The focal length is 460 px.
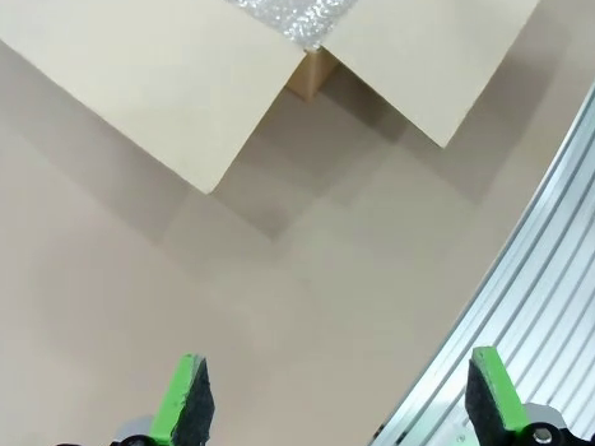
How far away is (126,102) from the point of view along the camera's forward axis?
0.335 meters

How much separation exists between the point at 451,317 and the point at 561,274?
0.846 ft

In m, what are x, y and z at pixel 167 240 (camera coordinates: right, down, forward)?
(-0.116, 0.015, 0.401)

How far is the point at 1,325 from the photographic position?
0.390 m

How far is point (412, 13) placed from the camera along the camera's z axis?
0.318 metres

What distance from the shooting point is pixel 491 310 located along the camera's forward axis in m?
0.534

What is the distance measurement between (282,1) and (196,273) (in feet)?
0.873

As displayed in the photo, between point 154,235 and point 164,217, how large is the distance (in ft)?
0.060

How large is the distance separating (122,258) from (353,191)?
216 millimetres

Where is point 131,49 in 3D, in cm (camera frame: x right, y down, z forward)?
(-13.2, -13.7, 33.2)

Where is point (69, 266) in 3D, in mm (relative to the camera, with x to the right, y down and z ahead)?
(-214, 40, 397)

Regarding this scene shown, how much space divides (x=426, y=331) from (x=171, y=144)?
10.45 inches

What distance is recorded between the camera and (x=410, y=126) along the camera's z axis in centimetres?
41.4

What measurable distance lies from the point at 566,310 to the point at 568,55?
1.077ft

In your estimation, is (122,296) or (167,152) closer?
(167,152)

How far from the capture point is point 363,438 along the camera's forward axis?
0.379m

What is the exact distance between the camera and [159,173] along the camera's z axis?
407 millimetres

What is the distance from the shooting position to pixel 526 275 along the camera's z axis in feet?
1.771

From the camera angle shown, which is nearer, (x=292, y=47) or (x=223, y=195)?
(x=292, y=47)

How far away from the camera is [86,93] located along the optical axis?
0.339m

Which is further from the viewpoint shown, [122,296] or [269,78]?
[122,296]
